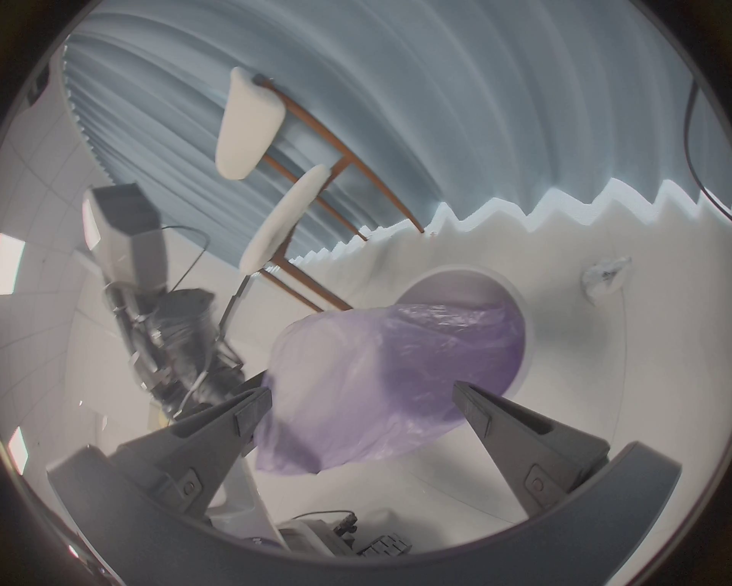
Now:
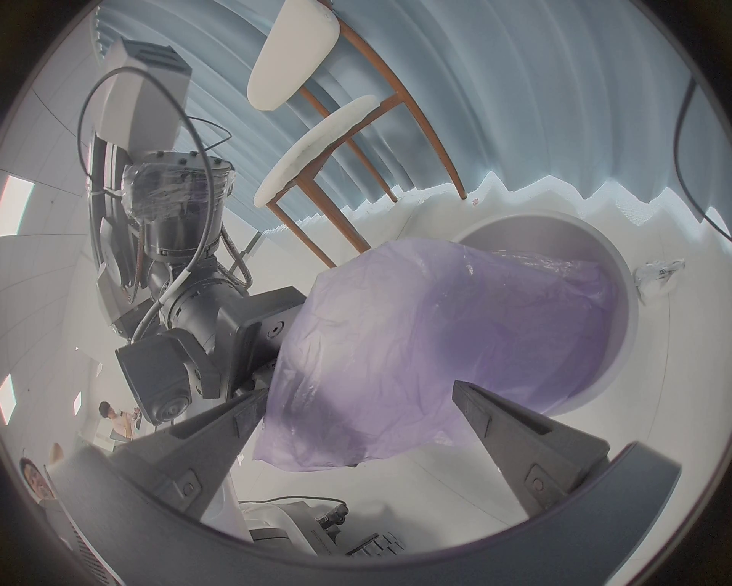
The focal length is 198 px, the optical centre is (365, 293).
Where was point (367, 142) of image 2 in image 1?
[330, 195]
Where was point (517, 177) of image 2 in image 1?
[463, 208]
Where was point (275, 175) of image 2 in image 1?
[254, 259]
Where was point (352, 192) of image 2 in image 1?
[326, 237]
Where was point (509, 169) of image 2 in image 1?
[454, 203]
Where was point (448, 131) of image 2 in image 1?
[396, 180]
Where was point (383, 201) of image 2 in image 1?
[355, 241]
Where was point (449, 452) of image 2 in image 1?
[432, 458]
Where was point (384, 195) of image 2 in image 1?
[355, 236]
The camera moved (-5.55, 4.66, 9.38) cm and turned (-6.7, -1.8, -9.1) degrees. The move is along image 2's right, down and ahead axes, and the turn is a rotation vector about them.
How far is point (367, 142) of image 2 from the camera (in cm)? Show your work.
Match in image 1: (330, 195)
Lens distortion: too large to triangulate
Depth ≈ 63.5 cm
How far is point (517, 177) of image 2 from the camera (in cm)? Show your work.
Match in image 1: (463, 208)
Lens distortion: too large to triangulate
Depth ≈ 42.1 cm
